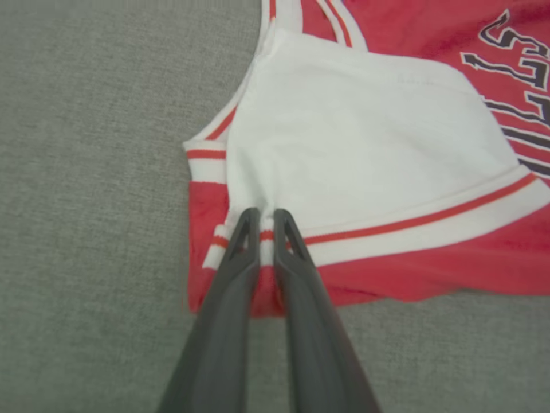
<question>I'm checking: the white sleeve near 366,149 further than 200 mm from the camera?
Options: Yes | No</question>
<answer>No</answer>
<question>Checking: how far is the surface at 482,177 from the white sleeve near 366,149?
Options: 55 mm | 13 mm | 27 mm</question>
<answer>55 mm</answer>
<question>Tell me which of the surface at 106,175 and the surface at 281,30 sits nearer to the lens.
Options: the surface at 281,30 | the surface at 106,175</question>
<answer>the surface at 106,175</answer>
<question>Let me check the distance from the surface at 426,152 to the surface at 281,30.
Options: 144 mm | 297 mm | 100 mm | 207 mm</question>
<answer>100 mm</answer>
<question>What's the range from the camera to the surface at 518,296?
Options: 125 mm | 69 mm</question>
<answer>125 mm</answer>
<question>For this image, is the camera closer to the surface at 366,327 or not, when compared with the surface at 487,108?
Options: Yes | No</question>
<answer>Yes</answer>
